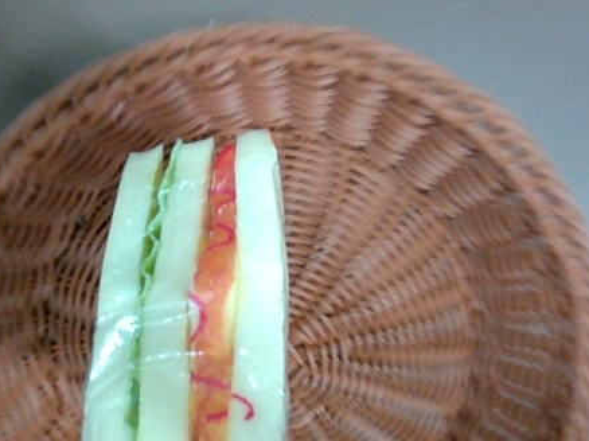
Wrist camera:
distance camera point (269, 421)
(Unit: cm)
about 11.5 cm
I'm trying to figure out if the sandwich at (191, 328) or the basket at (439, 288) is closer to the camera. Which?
the sandwich
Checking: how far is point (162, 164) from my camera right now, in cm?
about 15.4 cm
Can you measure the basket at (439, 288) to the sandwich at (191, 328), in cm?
about 16.6 cm
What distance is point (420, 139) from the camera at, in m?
about 0.225 m
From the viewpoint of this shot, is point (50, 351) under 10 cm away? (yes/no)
no
